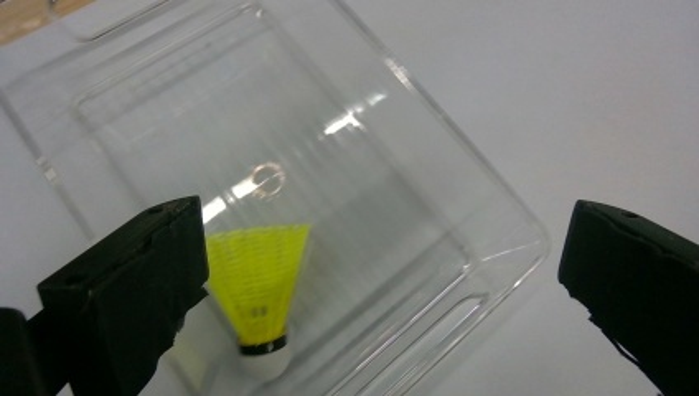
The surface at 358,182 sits 9 inches from the camera.
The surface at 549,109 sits 10 inches from the camera.
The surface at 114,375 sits 2 inches from the camera.
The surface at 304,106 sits 10 inches from the camera.
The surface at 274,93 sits 10 inches from the camera.
